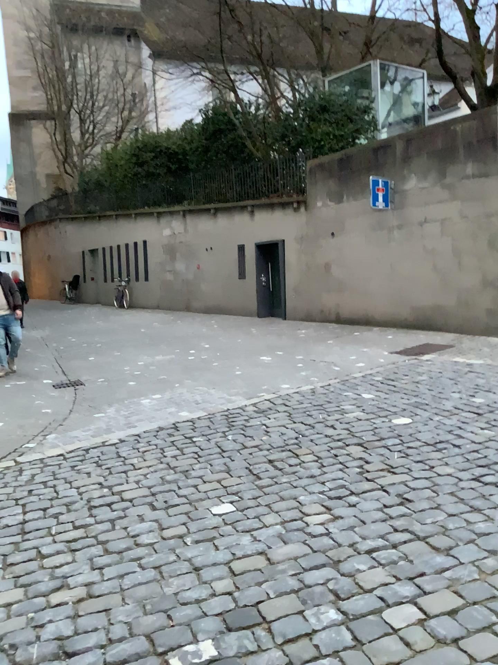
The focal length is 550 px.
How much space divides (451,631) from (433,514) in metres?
0.91

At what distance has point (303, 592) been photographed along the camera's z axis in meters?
2.17

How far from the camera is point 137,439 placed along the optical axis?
453 cm

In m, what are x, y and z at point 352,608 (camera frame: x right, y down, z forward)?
(0.39, 1.05, 2.05)

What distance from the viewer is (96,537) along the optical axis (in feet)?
9.35

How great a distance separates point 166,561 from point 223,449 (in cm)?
162

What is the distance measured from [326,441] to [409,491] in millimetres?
1075

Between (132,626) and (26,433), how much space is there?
321cm

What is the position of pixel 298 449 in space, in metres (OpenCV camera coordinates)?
(0.37, 0.90, 4.00)

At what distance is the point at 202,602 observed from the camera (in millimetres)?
2168

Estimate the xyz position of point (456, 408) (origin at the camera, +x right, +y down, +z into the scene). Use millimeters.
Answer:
(1765, 698, 4652)

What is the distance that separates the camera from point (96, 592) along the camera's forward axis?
7.63 ft

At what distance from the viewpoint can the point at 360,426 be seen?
439 centimetres

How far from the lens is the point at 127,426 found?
4848 mm

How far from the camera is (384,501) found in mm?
2969

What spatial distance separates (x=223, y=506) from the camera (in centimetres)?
311
